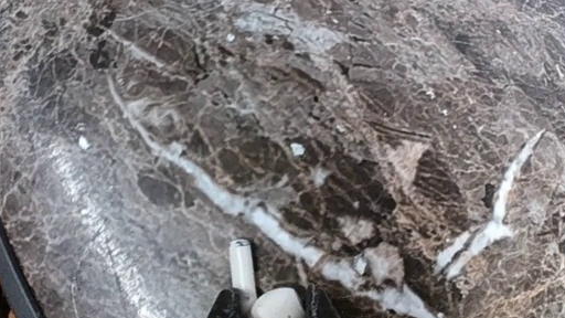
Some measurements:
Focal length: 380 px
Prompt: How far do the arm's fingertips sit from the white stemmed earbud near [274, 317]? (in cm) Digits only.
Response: 1.0

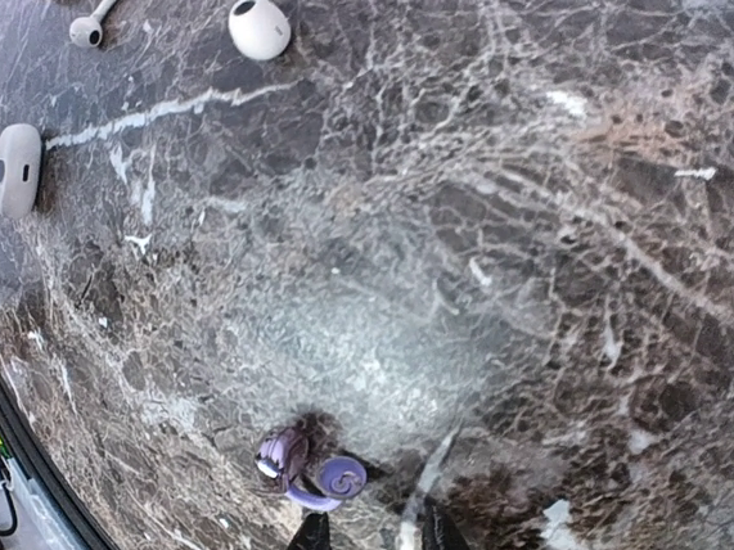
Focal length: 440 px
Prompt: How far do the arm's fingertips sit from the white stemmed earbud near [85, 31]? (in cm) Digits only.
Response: 22.4

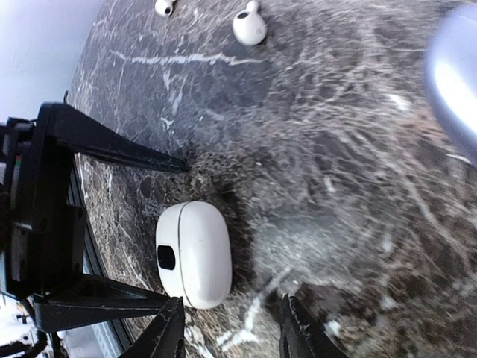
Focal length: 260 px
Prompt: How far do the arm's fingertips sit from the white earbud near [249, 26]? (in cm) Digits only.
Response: 12.7

